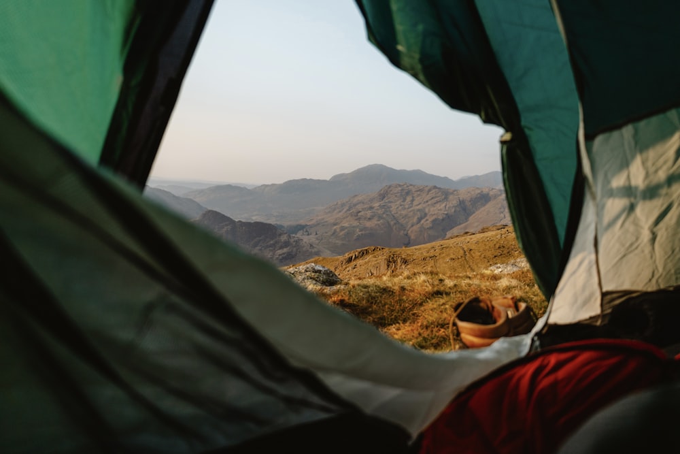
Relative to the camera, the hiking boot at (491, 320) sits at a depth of 1.3 m.
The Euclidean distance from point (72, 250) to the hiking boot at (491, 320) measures 1.3 m.
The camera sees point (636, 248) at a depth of 1.2 m.
